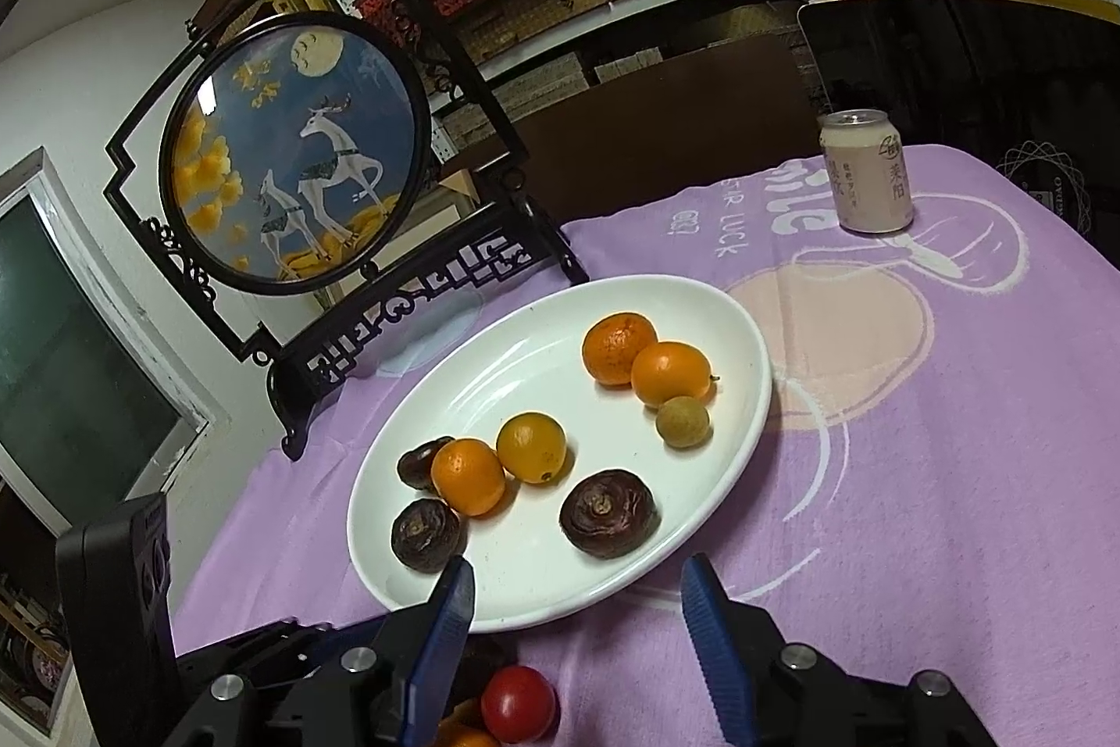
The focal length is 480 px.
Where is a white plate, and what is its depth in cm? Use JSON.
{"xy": [525, 362], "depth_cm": 34.7}
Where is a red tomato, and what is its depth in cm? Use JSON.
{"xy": [516, 704], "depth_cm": 15.5}
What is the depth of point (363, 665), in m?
0.073
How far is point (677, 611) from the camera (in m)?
0.180
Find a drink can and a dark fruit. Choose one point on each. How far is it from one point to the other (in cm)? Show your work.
Drink can: pixel (863, 150), depth ≈ 24.2 cm
Dark fruit: pixel (608, 517), depth ≈ 19.5 cm
Gap in the image plane ≈ 29.5 cm
Depth gap = 24.2 - 19.5 = 4.7 cm
Distance = √(gap in the image plane² + depth gap²) = √(29.5² + 4.7²) = 29.9 cm
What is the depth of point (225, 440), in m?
1.103
